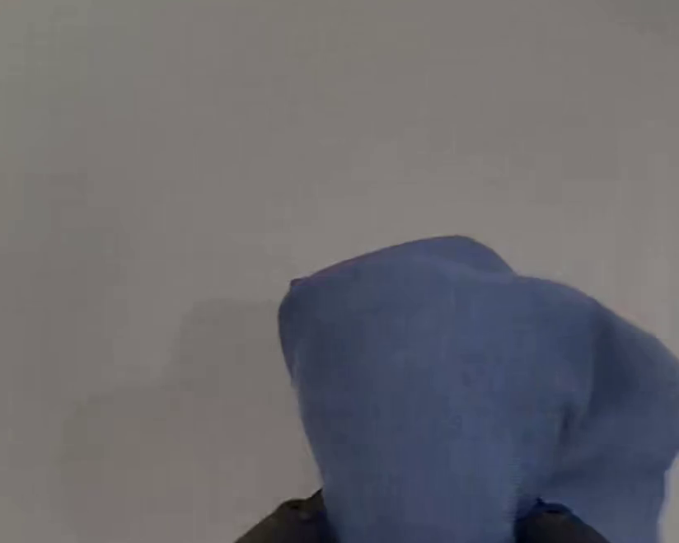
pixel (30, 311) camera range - 24.3 cm
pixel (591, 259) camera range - 27.7 cm
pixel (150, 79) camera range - 32.7 cm
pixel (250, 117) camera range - 31.3 cm
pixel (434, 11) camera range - 38.7 cm
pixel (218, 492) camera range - 20.9 cm
